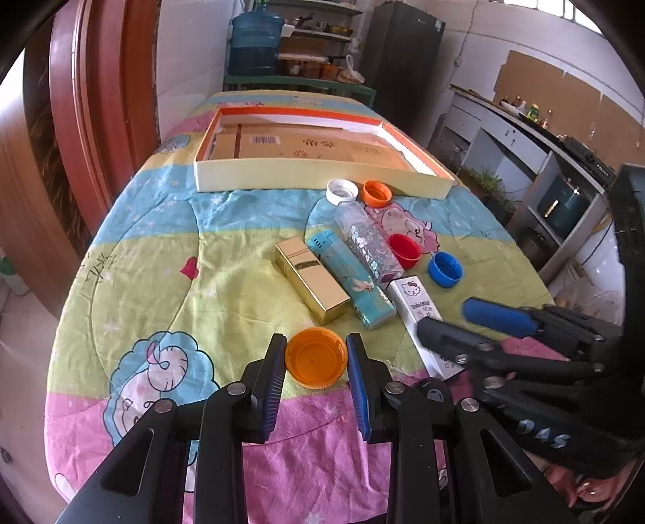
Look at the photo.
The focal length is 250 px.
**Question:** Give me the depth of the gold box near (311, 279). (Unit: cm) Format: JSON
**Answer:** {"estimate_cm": 15.1}

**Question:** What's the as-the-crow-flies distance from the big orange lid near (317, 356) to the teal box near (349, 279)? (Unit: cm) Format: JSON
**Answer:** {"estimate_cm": 6.3}

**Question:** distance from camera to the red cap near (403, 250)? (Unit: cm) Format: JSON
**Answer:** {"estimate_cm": 20.4}

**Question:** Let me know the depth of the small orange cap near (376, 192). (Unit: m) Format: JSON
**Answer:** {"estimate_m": 0.253}

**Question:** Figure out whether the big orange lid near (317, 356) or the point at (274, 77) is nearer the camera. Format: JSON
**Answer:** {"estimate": "big orange lid near (317, 356)"}

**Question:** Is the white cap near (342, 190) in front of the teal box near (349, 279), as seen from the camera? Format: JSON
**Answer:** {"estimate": false}

